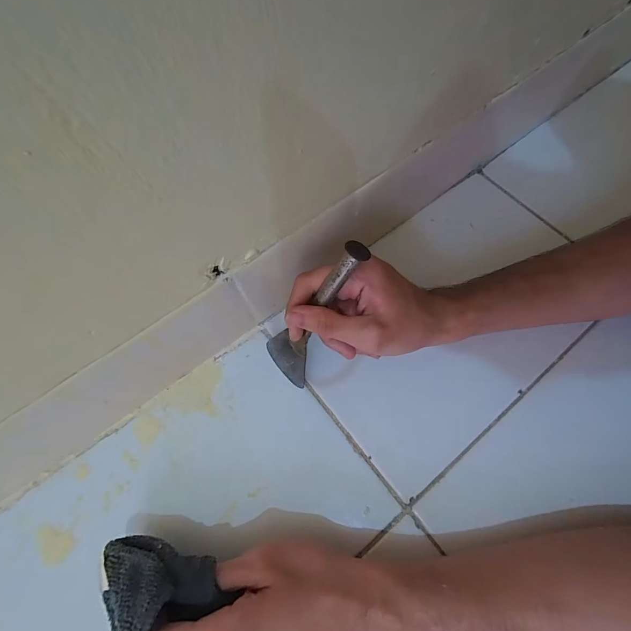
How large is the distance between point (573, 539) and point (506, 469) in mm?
62

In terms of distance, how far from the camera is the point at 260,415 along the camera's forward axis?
0.956 ft

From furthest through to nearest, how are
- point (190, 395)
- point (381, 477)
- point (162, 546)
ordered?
point (190, 395) > point (381, 477) > point (162, 546)

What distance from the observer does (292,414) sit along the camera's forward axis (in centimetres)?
29.0

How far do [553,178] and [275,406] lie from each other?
38.5 cm

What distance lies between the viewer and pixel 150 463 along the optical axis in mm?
282

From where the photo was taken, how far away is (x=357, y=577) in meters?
0.211

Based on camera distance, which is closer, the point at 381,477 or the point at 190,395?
the point at 381,477

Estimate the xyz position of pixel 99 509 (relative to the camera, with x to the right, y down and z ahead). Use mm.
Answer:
(-177, 158, 270)

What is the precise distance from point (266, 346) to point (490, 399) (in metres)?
0.204

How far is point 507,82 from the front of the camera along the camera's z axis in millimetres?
257

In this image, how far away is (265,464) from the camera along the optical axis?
0.278 m

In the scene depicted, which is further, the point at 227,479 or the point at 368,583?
the point at 227,479

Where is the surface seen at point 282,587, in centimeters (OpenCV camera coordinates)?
(-2.0, 16.6, 20.3)

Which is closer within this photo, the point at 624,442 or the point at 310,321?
the point at 310,321

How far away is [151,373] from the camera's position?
0.303 metres

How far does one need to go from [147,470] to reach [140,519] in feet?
0.116

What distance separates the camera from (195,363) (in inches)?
12.11

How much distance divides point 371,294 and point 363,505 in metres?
0.170

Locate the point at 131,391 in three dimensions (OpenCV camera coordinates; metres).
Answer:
(-0.167, 0.068, 0.299)

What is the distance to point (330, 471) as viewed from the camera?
275 millimetres

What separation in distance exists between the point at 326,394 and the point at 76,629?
0.810 feet

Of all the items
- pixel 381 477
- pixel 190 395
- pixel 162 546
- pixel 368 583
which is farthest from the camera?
pixel 190 395
